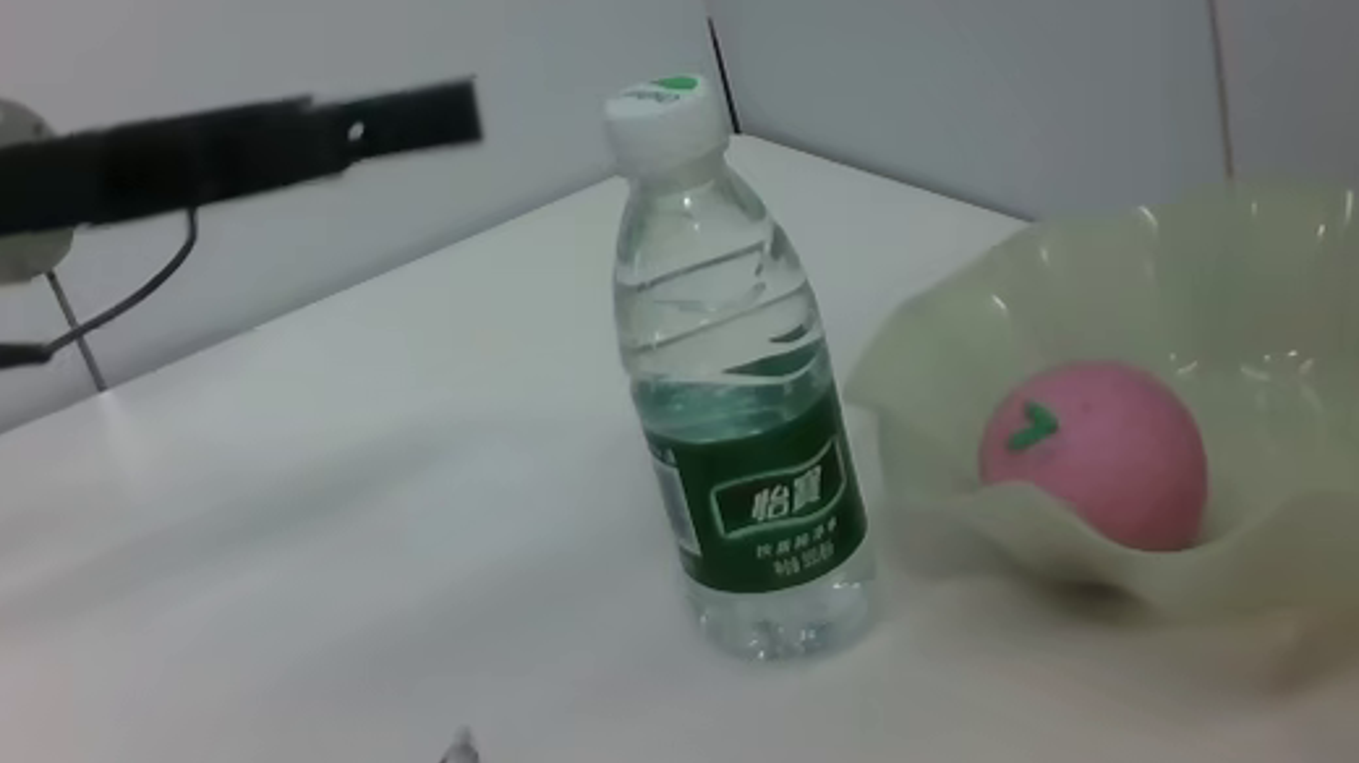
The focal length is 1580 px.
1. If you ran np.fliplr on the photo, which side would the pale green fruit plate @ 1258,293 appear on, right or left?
Left
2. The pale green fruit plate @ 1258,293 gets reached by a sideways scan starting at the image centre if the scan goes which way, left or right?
Right
